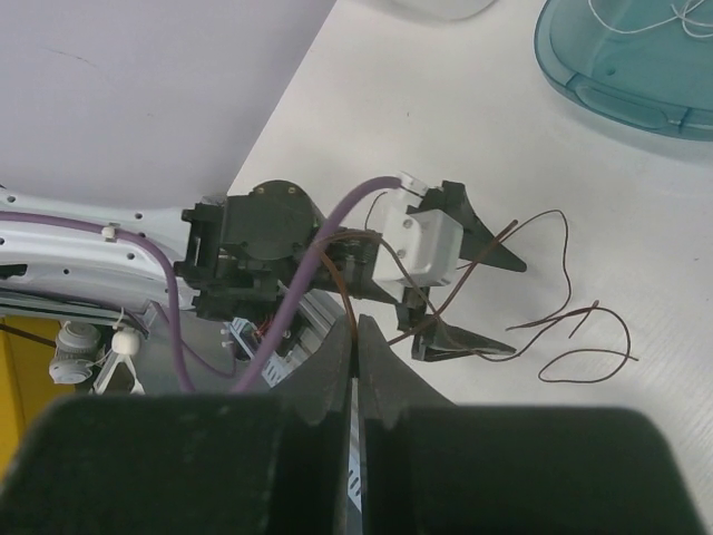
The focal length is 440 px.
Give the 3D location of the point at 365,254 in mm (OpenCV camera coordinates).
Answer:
(6, -15, 342)

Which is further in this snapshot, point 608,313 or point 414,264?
point 608,313

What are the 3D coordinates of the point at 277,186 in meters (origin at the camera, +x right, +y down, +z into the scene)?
(-0.054, -0.058, 0.292)

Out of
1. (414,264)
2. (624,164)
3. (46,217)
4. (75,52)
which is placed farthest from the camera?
(75,52)

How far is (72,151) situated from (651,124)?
79.0 cm

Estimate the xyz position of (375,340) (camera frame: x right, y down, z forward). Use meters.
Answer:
(0.005, 0.018, 0.116)

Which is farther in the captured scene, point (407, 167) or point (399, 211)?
point (407, 167)

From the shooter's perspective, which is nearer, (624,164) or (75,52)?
(624,164)

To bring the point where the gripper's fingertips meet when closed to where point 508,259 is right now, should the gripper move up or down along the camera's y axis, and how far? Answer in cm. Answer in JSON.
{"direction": "up", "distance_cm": 3.1}

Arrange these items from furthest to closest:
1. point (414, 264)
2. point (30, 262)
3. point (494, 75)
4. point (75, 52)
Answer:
1. point (75, 52)
2. point (494, 75)
3. point (30, 262)
4. point (414, 264)

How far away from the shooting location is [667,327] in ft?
1.251

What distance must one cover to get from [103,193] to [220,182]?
0.704 feet

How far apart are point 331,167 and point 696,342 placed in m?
0.505

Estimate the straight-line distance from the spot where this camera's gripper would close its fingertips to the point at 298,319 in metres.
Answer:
0.501

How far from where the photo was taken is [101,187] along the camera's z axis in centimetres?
75.5

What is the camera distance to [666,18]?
43.2 centimetres

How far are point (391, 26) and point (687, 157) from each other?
46.2 cm

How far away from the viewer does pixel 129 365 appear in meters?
0.878

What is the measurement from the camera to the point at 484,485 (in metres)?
0.030

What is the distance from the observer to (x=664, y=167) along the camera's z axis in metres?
0.411

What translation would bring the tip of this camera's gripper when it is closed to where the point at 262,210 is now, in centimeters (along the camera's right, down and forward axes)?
(-6.3, -6.0, 14.2)

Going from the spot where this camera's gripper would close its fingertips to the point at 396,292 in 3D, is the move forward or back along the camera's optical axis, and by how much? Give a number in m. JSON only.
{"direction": "forward", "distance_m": 0.162}

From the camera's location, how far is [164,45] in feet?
2.303

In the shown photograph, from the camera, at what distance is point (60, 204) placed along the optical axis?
14.27 inches

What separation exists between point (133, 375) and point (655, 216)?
2.979 feet

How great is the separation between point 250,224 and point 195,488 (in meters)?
0.272

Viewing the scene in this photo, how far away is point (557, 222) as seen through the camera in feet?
1.504
